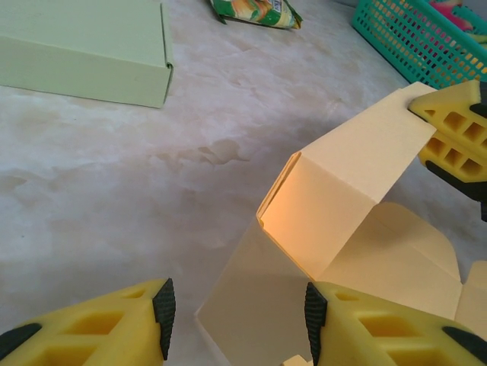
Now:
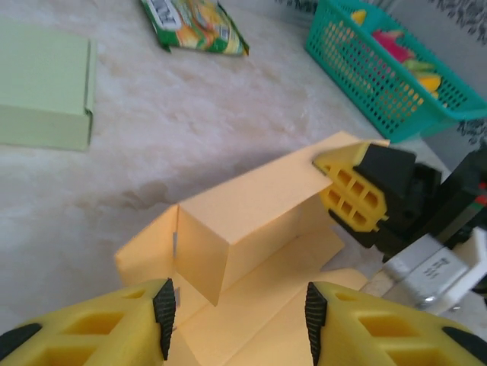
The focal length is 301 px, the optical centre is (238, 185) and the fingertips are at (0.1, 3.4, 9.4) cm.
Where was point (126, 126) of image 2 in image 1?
[195, 89]
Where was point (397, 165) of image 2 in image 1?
out of view
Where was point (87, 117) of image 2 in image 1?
[168, 70]
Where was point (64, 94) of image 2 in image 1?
[146, 49]
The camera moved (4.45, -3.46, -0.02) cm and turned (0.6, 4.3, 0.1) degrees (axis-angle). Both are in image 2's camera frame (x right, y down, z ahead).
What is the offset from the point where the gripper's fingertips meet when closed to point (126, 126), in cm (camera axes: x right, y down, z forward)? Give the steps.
Same point in image 1: (195, 89)
Lens distortion: small
Without the rotation = (195, 89) rotated by (-0.6, -4.3, -0.1) degrees = (172, 91)
Disparity in x = 172 - 126 = 46 px
Pixels from centre = 172 - 238 = -66 px
Depth = (focal length * move right - pixels from centre * move ahead) / disparity = (301 * 4.45 - (-66) * (-0.02)) / 46 = (1339.45 - 1.32) / 46 = 1338.13 / 46 = 29.1 cm
Right of the camera = (x - centre x) * depth / focal length = (126 - 238) * 29.1 / 301 = -10.8 cm
Down from the camera = (y - centre y) * depth / focal length = (126 - 185) * 29.1 / 301 = -5.7 cm
From the fingertips = (right, down, depth) - fingertips = (-10.8, -5.7, 29.1) - (0.1, 3.4, 9.4) = (-10.9, -9.1, 19.7) cm
If I closed now, would that point be between the fingertips? no
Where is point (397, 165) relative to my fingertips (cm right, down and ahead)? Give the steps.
Same point in image 1: out of view, so can't triangulate
Depth by eye: about 20.0 cm
Right of the camera = (x - centre x) * depth / focal length = (397 - 238) * 20.0 / 301 = 10.6 cm
Down from the camera = (y - centre y) * depth / focal length = (165 - 185) * 20.0 / 301 = -1.3 cm
From the fingertips = (right, down, depth) - fingertips = (10.6, -1.3, 20.0) - (0.1, 3.4, 9.4) = (10.5, -4.7, 10.6) cm
If I closed now, would that point be between the fingertips? no
